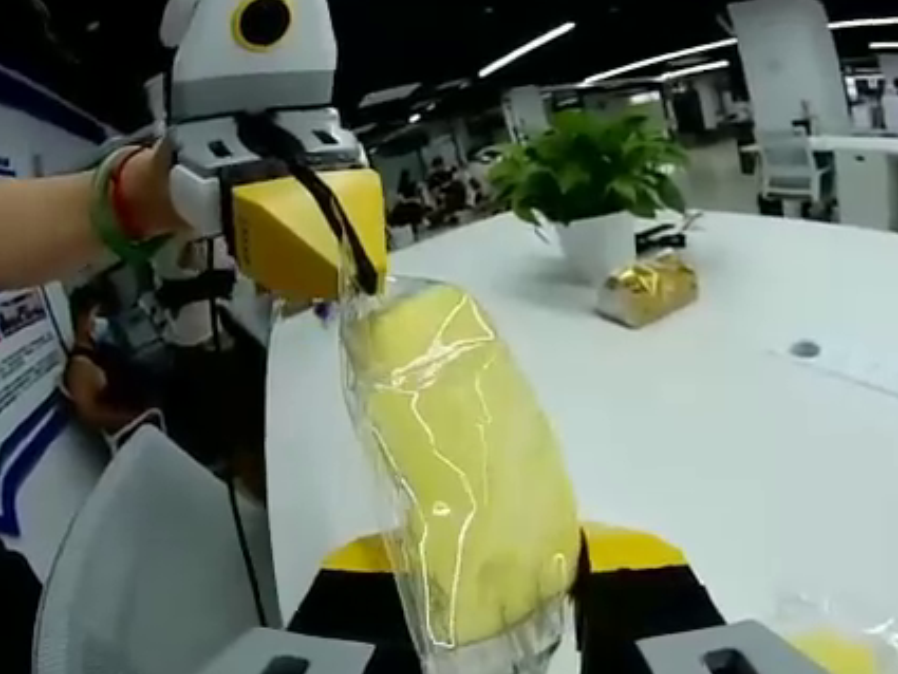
Which sits closer to the frame's right border: the gold-wrapped package seen at [658, 286] or the yellow rectangular silicone block seen at [465, 539]? Answer in JSON.
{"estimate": "the gold-wrapped package"}
Is it true or false that the gold-wrapped package seen at [658, 286] lies on the side of the yellow rectangular silicone block seen at [465, 539] opposite the right? Answer in JSON.
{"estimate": "false"}
